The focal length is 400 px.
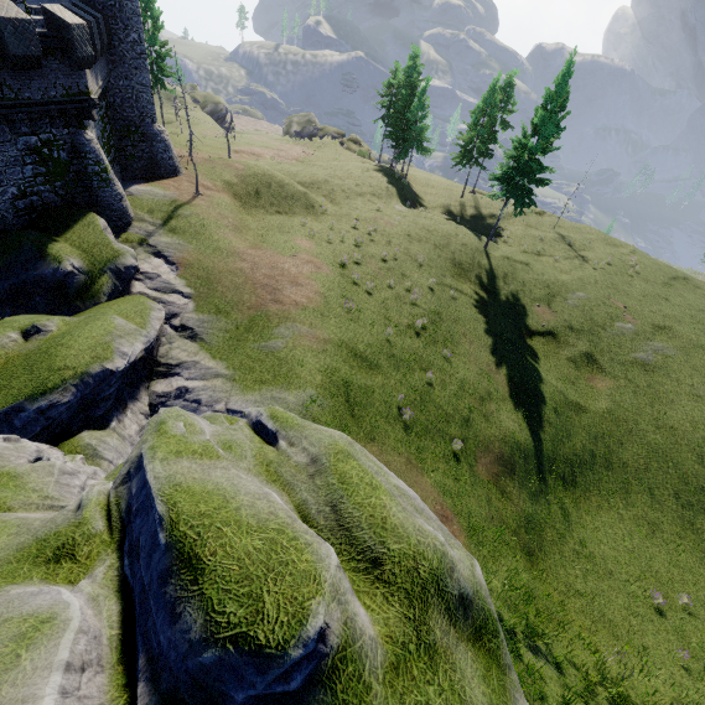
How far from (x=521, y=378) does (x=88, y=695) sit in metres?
28.2

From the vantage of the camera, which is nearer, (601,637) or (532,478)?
(601,637)

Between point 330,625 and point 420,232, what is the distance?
3810 cm

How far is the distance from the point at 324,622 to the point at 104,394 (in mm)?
15046

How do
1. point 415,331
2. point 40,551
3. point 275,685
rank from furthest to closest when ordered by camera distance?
point 415,331 > point 40,551 > point 275,685

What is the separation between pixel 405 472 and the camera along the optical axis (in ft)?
57.6

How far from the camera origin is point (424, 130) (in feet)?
161

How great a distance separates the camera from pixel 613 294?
37805 millimetres

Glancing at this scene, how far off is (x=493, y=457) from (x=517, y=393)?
6.20 m

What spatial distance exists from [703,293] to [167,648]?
178ft

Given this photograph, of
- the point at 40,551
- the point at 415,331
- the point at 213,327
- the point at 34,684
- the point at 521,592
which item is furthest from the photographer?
the point at 415,331

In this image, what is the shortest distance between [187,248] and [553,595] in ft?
89.9

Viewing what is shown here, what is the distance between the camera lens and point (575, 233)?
5029 centimetres

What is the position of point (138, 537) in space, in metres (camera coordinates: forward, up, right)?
(4.07, -1.95, -2.26)

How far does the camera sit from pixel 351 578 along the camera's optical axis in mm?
3646

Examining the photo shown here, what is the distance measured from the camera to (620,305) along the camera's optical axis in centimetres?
3637

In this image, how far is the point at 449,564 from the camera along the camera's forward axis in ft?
12.2

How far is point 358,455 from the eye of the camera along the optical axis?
17.8 feet

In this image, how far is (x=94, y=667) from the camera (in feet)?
9.83

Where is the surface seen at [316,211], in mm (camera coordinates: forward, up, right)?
(36138, 12631, -3249)

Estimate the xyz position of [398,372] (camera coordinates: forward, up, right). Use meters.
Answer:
(22.49, -1.15, 2.59)

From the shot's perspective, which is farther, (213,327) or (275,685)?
(213,327)

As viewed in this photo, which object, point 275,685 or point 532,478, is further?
point 532,478
